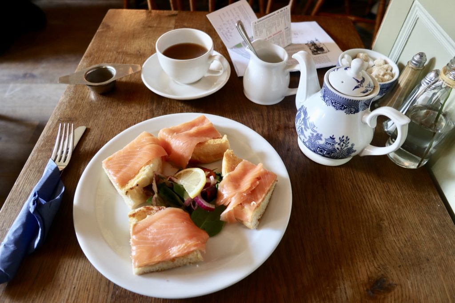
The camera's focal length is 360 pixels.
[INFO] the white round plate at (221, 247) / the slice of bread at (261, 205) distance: 7.0 centimetres
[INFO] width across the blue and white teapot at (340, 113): 16.6 centimetres
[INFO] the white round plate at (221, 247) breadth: 25.4 centimetres
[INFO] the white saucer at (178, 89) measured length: 14.3 centimetres
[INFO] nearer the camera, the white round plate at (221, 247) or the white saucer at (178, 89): the white round plate
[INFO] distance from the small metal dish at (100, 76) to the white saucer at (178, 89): 13.6 centimetres
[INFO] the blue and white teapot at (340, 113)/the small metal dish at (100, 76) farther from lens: the small metal dish
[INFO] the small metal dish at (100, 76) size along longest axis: 13.9 centimetres
